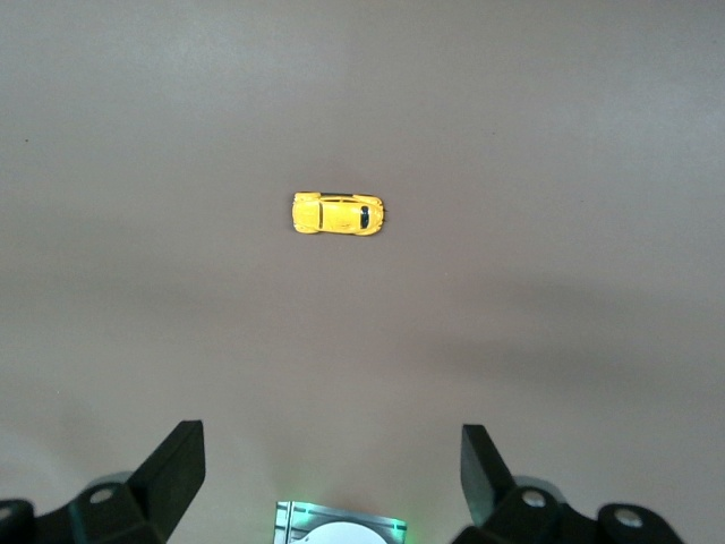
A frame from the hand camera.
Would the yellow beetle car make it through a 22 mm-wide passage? Nope
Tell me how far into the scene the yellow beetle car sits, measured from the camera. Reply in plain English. Estimated at 497 mm.
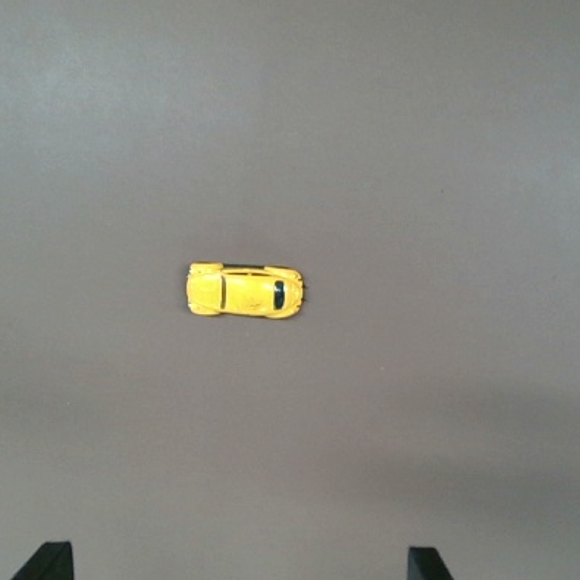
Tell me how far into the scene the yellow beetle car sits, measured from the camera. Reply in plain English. Estimated at 505 mm.
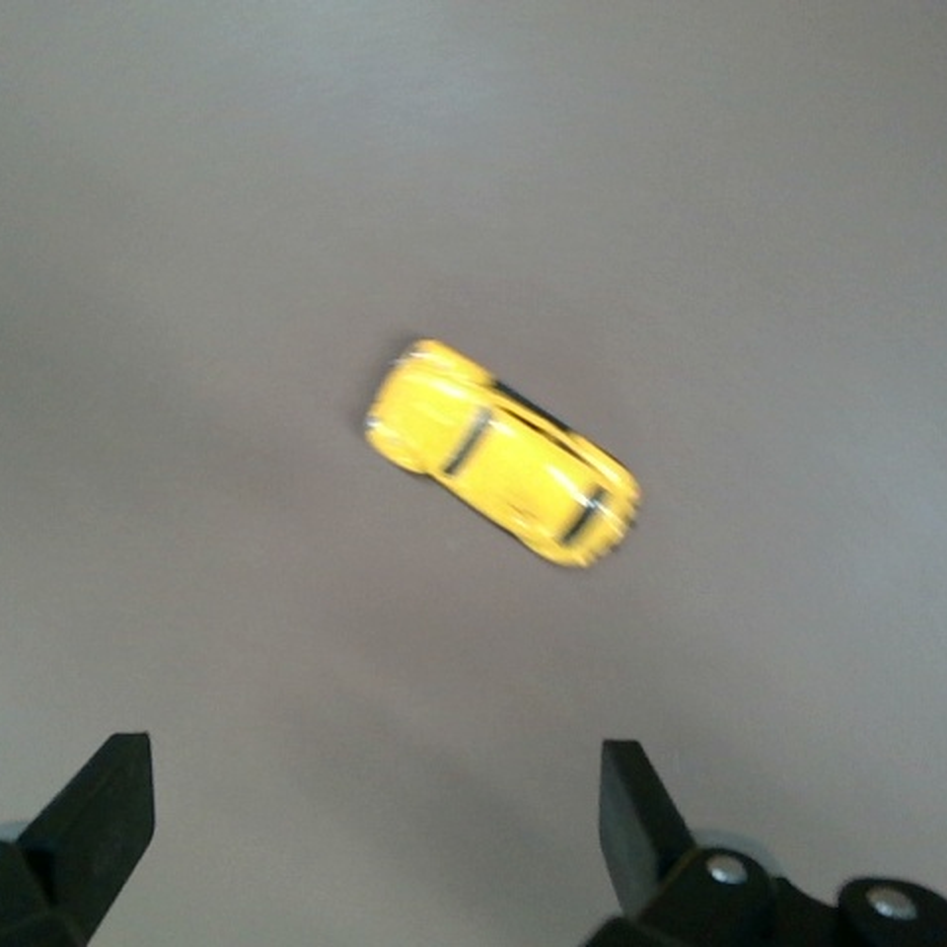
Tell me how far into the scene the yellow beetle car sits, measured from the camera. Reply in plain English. Estimated at 267 mm.
